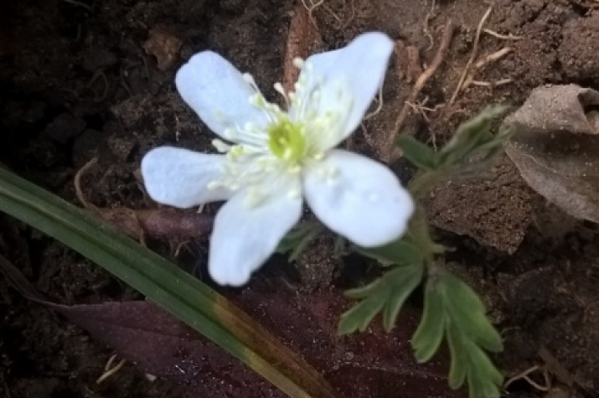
How much is the width of the white petal at column 350, row 79? -> That'd be about 0.008 m.
Could you tell me how long the white petal at column 350, row 79 is in the real world? -> Looks like 0.013 m.
